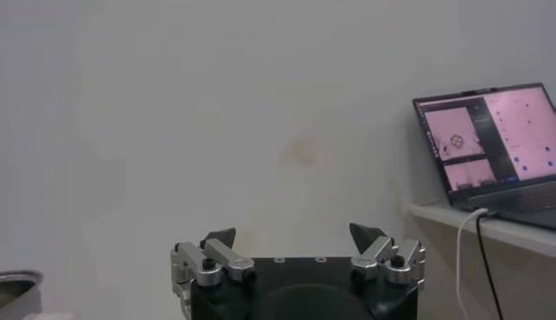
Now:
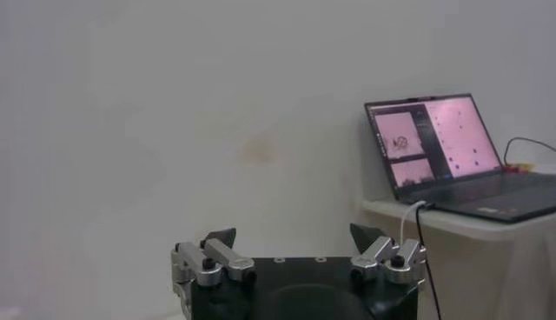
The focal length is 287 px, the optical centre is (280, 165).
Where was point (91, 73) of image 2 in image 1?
[136, 81]
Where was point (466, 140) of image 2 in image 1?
[535, 137]
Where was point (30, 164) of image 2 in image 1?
[84, 170]
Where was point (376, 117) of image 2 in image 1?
[426, 114]
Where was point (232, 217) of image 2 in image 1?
[272, 222]
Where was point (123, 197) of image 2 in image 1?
[167, 201]
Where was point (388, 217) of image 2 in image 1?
[443, 226]
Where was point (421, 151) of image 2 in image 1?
[480, 151]
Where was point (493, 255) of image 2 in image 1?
out of view
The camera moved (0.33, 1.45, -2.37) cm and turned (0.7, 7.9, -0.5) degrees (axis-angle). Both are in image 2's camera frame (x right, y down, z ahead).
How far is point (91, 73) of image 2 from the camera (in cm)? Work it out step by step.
Match in image 1: (136, 81)
Lens distortion: small
Without the rotation = (136, 81) rotated by (-0.7, -7.9, 0.5) degrees = (84, 76)
Disparity in x = 84 − 91 = -7 px, too small to triangulate
Depth ≈ 56.9 cm
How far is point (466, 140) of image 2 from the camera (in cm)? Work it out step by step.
Match in image 1: (535, 137)
Lens distortion: small
Without the rotation = (535, 137) rotated by (-0.7, -7.9, 0.5) degrees = (472, 145)
Disparity in x = 472 − 466 = 6 px, too small to triangulate
Depth ≈ 76.7 cm
